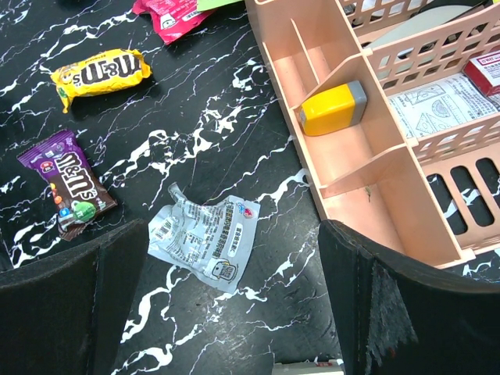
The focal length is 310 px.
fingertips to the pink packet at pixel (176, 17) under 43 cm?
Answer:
Yep.
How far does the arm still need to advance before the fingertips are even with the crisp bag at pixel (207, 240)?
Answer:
Around 5.8 cm.
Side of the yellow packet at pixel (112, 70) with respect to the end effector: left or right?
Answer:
Left.
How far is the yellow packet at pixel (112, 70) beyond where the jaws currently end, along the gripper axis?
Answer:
Around 24.8 cm.
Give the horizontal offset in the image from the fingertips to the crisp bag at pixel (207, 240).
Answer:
2.9 cm left.
